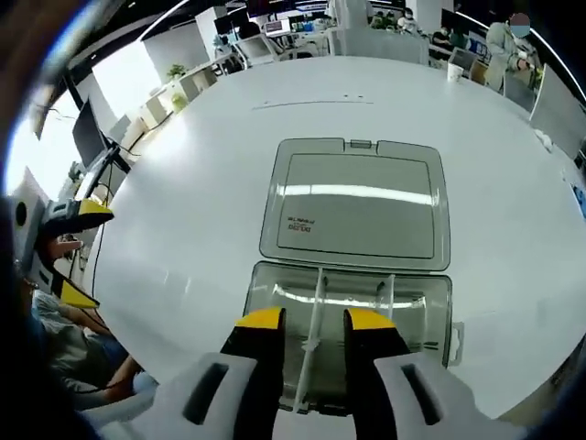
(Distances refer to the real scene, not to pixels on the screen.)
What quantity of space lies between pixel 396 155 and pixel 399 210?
5.5 cm

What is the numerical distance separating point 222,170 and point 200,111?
17.49 inches

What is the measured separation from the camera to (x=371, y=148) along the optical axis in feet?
0.552

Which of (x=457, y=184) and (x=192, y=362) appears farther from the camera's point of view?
(x=457, y=184)

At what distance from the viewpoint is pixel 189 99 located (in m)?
2.662

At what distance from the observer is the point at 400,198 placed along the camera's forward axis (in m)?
0.154

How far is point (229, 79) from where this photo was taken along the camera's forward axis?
0.740 metres

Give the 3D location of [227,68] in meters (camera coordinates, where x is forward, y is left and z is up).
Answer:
(2.717, 1.596, 3.113)

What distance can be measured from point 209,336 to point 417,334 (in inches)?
8.44

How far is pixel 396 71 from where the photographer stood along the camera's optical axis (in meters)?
0.509

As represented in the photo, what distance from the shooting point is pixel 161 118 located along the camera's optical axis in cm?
285.4

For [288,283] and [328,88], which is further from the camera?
[328,88]

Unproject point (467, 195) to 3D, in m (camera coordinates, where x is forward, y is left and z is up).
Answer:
(0.203, -0.229, 0.038)

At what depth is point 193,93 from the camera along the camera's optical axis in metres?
2.693

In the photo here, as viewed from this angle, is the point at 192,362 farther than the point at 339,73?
No

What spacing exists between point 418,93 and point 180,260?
2.179 ft

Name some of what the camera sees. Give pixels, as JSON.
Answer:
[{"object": "clear plastic box", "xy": [431, 302]}, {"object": "thin clear divider", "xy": [315, 302]}]

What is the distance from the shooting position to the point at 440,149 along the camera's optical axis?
0.254 m
